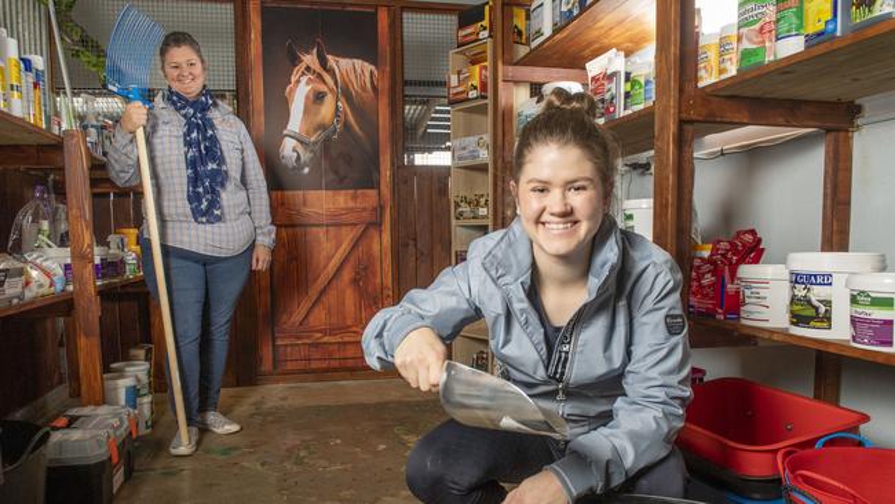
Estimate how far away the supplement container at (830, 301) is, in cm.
117.1
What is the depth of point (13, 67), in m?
1.663
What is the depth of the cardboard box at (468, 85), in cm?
295.1
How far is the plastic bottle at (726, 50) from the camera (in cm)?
132.7
